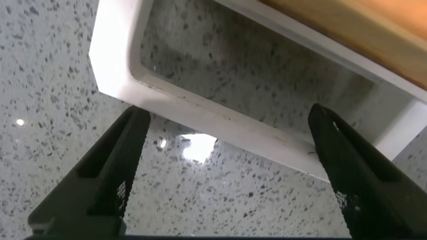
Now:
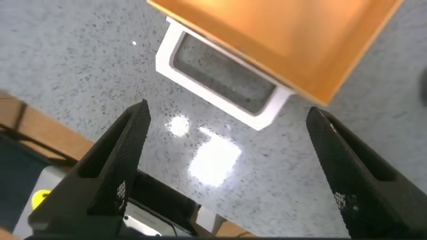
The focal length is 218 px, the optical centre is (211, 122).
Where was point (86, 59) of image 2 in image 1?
out of view
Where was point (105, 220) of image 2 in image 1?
on the gripper
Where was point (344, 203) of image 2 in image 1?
on the gripper
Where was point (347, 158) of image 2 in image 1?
on the gripper
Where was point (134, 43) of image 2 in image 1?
[20, 122]
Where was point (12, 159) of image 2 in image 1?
out of view
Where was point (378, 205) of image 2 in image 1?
on the gripper
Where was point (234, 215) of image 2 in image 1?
out of view
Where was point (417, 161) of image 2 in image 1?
out of view
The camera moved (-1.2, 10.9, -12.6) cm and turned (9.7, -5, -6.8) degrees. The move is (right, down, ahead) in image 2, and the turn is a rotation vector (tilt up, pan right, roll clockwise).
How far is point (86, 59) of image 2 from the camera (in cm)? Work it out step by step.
In image 1: out of view, so can't triangulate
Depth by eye ≈ 28.0 cm
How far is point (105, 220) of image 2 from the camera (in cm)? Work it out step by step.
In image 1: it moves with the camera, so can't triangulate
Depth by eye ≈ 6.6 cm
